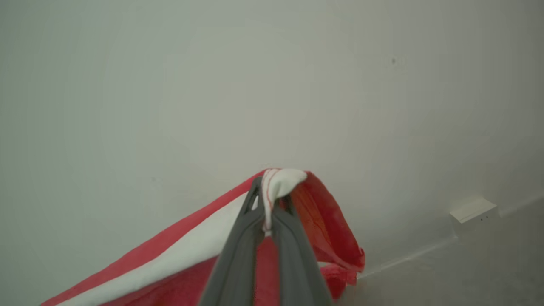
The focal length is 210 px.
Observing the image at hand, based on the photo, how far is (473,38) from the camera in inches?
11.62

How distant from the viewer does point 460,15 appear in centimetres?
28.8

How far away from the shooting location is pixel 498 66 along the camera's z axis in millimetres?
303

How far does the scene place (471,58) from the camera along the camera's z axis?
0.309 m

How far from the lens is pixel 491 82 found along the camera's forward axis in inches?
12.47

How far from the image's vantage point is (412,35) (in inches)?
12.19

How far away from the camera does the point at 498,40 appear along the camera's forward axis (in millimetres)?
290

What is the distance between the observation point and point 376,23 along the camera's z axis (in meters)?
0.313
